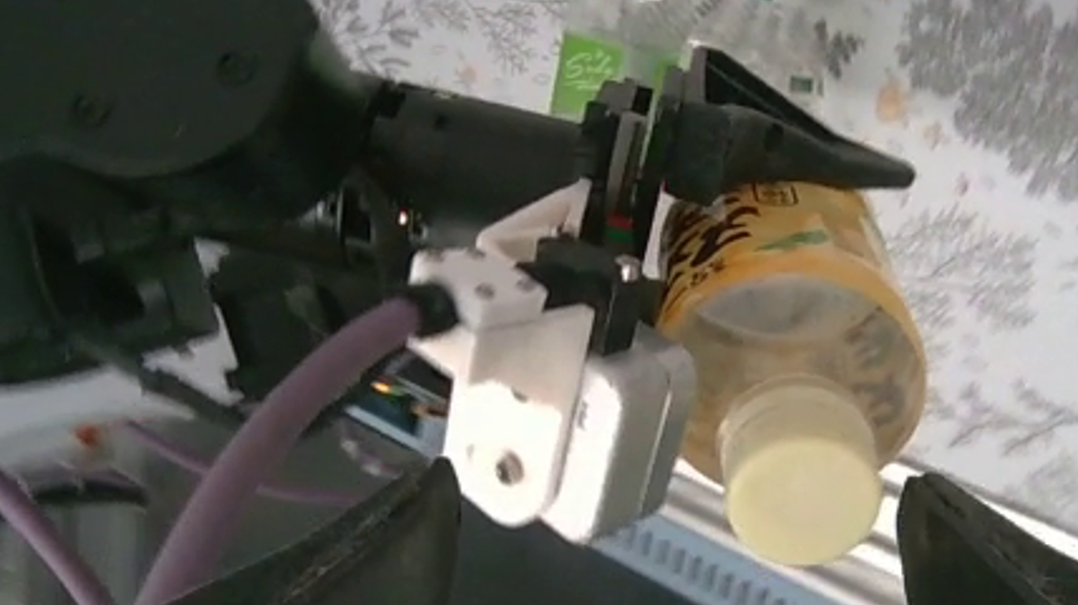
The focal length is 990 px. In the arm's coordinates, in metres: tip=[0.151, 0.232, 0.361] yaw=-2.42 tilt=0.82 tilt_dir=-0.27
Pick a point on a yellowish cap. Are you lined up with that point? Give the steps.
Yellowish cap: pixel (802, 482)
Where the gripper would land if lowered vertically: (787, 424)
Offset right in the image ≈ 0.004 m
Offset up in the image ≈ -0.010 m
Image right, in the arm's axes = (cos(yaw), sin(yaw)) = (cos(-2.42), sin(-2.42)) = (-0.751, -0.661)
Image up, in the arm's axes = (-sin(yaw), cos(yaw)) = (0.661, -0.751)
Move = offset right × image right + offset up × image up = 0.004 × (-0.751, -0.661) + (-0.010) × (0.661, -0.751) = (-0.010, 0.005) m
New position = tip + move = (0.151, 0.232) + (-0.010, 0.005) = (0.141, 0.237) m
Distance to move = √((-0.010)² + 0.005²) = 0.011 m
Lined up (within 0.02 m)? 0.011 < 0.02, so yes
